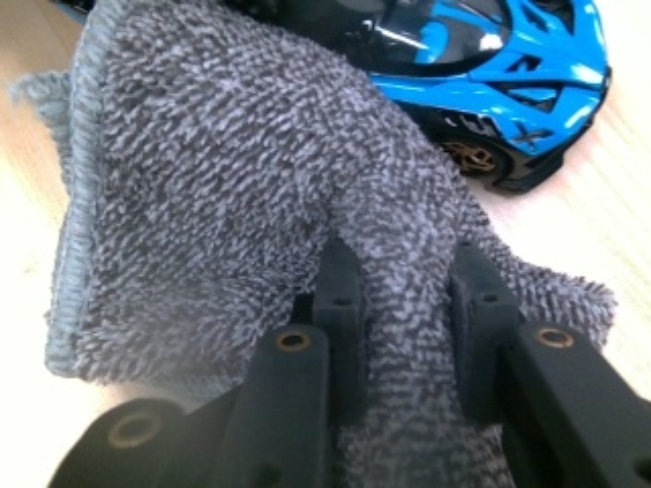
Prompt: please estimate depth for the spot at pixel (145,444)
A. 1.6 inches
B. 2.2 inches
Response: B

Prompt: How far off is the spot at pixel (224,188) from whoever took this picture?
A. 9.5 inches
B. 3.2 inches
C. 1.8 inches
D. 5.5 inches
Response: B

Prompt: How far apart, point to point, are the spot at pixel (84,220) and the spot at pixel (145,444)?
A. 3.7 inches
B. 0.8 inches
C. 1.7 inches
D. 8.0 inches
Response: C

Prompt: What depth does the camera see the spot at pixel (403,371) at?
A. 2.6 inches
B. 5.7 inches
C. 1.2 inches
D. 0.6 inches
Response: A

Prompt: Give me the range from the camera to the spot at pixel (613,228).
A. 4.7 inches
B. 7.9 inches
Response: A

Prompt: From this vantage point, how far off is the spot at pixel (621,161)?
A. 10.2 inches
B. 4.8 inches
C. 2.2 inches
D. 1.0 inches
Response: B

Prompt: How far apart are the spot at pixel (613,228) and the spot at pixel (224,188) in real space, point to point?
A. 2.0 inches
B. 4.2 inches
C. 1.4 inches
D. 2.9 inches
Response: B

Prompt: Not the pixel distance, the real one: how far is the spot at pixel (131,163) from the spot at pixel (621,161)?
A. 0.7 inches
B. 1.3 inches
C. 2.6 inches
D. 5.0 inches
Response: D

